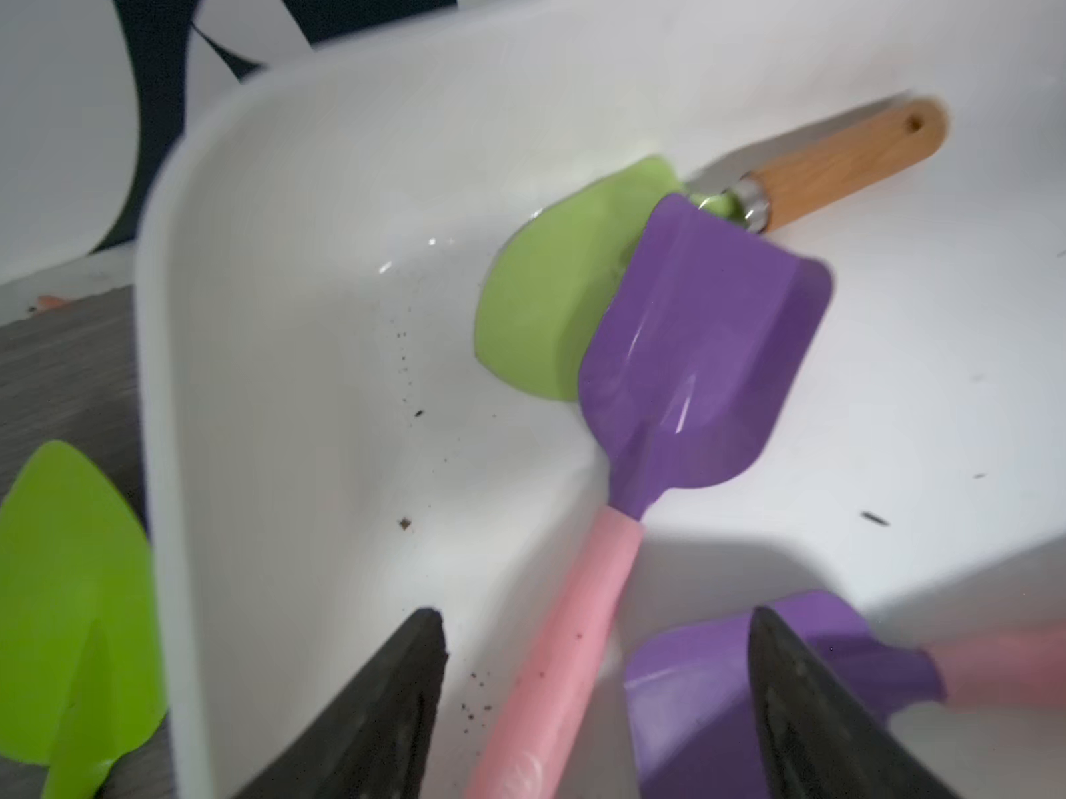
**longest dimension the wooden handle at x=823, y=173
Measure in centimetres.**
6.9 centimetres

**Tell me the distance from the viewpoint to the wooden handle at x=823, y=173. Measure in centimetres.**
15.9 centimetres

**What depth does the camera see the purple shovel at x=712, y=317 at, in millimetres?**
140 millimetres

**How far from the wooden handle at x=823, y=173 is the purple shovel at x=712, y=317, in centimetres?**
7.0 centimetres

